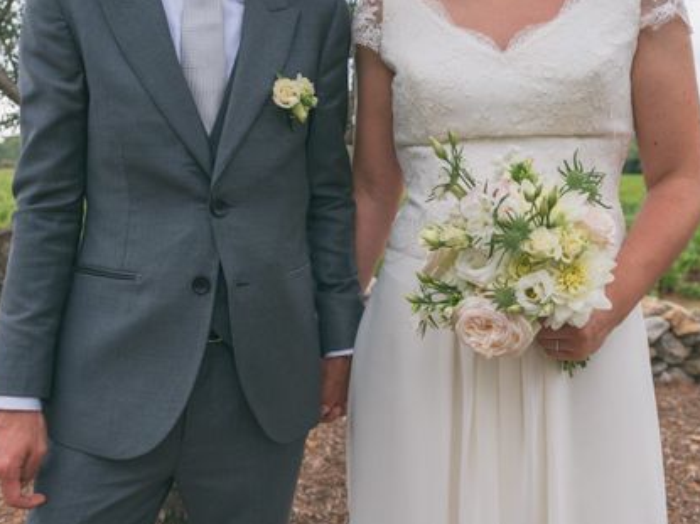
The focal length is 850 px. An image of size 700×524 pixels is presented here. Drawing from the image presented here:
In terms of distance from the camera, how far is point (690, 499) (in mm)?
4435

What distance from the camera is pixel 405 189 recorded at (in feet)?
7.62

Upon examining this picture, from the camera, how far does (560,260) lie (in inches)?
66.6

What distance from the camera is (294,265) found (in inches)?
80.2

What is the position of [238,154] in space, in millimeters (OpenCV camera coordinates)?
(-249, -242, 1921)

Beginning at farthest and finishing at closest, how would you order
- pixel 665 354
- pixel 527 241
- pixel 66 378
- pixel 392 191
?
pixel 665 354 > pixel 392 191 > pixel 66 378 > pixel 527 241

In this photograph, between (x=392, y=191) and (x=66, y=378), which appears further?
(x=392, y=191)

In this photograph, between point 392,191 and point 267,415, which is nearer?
point 267,415

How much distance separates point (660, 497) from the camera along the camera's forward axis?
6.85 ft

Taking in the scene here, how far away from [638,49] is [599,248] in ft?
2.09

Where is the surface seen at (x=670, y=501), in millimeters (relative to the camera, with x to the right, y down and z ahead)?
(1689, 1263, 4413)

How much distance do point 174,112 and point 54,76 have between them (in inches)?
10.6

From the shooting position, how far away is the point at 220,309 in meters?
1.96

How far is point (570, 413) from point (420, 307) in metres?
0.51

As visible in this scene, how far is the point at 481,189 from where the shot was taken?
6.28 feet

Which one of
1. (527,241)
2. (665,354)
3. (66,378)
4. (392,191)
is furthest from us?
(665,354)

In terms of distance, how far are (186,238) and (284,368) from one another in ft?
1.26

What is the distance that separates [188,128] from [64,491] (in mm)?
873

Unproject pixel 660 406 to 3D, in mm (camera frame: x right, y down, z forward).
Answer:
(2202, 1030, 5949)

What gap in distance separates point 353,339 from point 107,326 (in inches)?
24.8

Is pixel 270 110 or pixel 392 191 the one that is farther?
pixel 392 191

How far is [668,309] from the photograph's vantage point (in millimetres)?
6701

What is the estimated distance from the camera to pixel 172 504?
387cm
